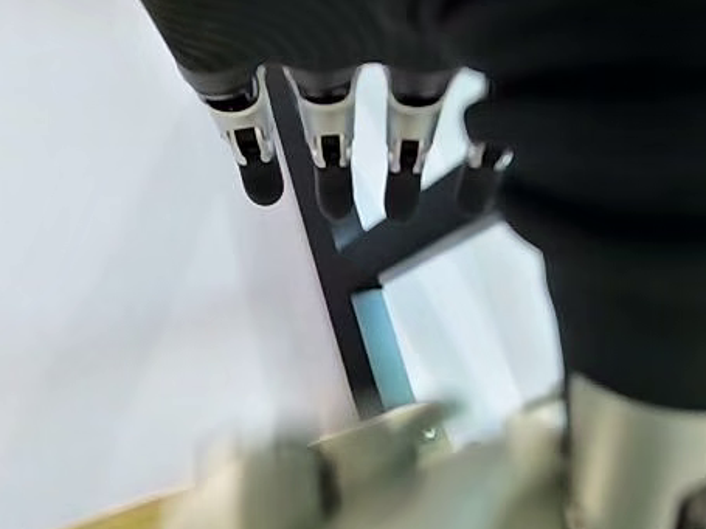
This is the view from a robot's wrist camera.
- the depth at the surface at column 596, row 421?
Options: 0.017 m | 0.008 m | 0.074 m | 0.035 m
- 0.074 m
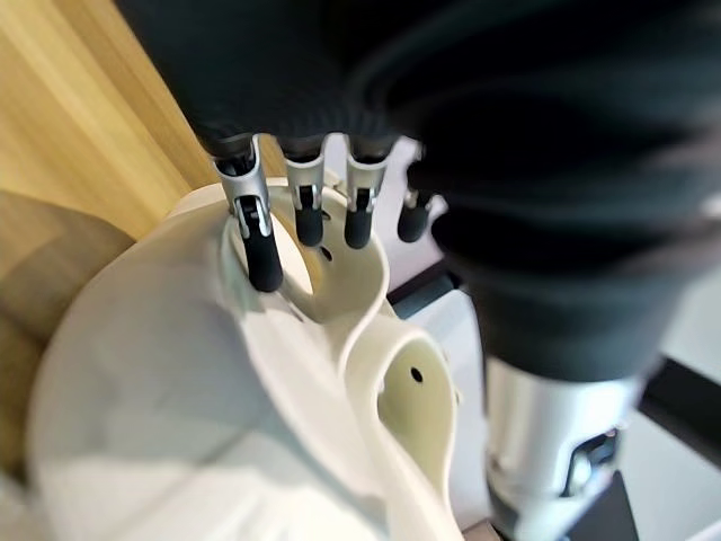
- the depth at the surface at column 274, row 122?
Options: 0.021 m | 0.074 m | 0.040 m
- 0.074 m
